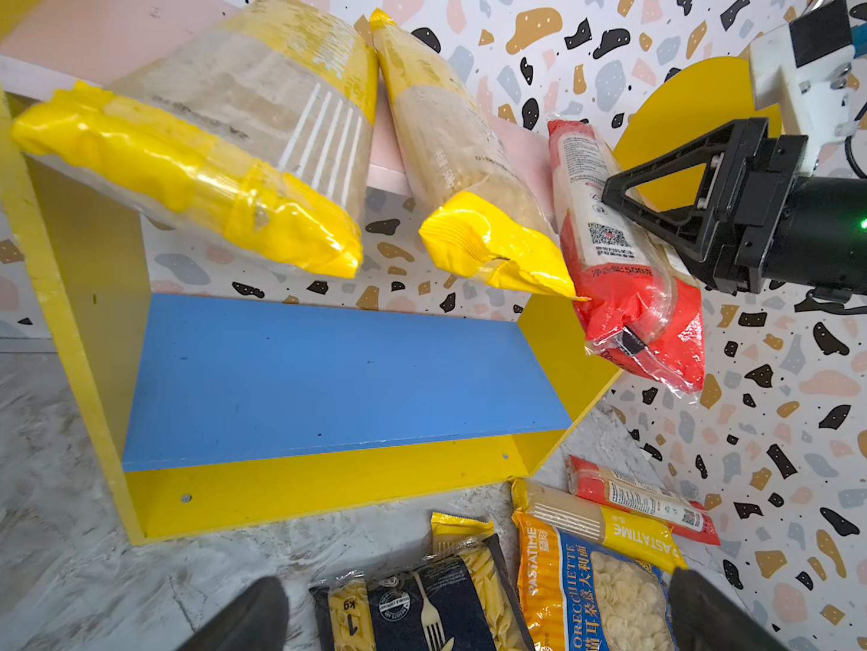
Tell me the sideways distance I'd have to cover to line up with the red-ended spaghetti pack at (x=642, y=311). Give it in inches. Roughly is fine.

3 in to the right to line up with the red-ended spaghetti pack at (x=642, y=311).

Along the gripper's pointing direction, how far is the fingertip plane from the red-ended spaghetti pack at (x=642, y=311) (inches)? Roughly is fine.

5 in forward.

